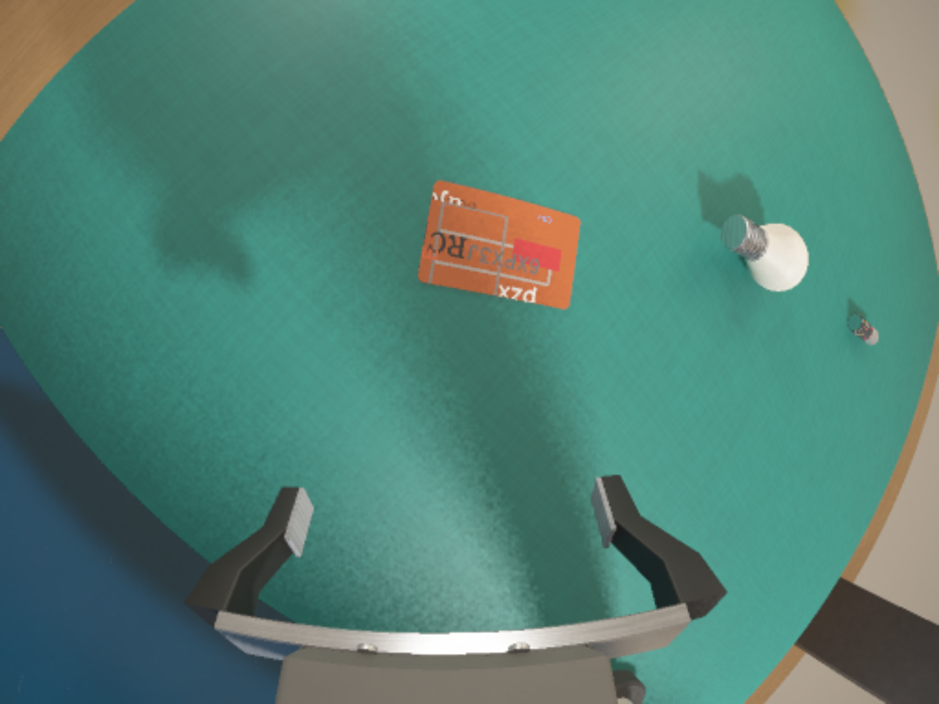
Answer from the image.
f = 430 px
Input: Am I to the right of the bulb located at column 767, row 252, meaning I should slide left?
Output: Nope.
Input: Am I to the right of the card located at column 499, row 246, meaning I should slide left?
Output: Nope.
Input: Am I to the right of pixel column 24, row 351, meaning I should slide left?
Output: Yep.
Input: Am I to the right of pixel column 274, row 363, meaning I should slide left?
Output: Yep.
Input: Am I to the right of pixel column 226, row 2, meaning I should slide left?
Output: Yep.
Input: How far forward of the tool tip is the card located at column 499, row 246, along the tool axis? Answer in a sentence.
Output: The remaining forward travel before the fingers are even with the card located at column 499, row 246 is 130 millimetres.
